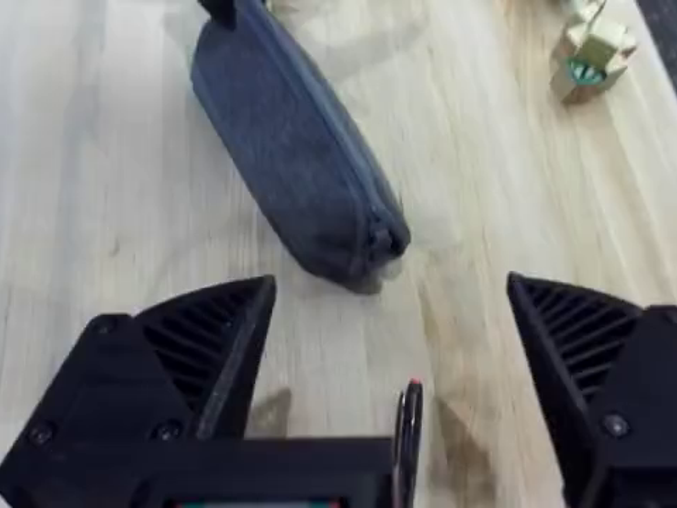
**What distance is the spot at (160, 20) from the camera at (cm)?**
45.6

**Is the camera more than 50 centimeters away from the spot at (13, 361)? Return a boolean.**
false

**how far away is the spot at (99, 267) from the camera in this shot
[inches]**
14.6

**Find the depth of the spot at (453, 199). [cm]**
42.3

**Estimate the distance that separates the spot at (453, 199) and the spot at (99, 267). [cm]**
27.0

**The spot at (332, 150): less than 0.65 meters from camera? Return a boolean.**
true

